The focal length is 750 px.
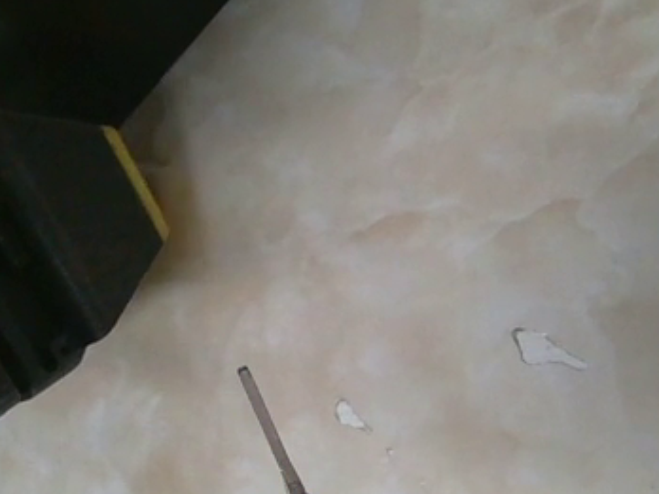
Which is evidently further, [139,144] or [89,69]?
[139,144]

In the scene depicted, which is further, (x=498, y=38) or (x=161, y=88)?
(x=161, y=88)

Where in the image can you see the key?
(275, 447)

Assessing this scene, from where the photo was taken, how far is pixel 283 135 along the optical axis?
0.21 meters

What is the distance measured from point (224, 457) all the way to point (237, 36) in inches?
4.81

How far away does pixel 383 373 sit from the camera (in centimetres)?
17.6

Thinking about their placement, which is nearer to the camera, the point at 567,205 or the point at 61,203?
the point at 567,205

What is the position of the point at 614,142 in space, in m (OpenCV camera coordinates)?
(0.056, -0.020, 0.148)

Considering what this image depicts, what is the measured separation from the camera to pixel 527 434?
15.1 cm

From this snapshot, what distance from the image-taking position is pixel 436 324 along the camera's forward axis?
0.552 feet

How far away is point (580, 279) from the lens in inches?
5.84

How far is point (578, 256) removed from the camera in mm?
149

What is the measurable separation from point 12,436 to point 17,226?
0.475 ft

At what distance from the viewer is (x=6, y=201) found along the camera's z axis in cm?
17.3

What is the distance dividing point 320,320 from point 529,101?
0.07 m

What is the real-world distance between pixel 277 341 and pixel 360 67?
0.244 feet

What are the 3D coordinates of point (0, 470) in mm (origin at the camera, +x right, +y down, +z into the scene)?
(-131, 89, 288)

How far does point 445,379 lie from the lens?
0.17 m
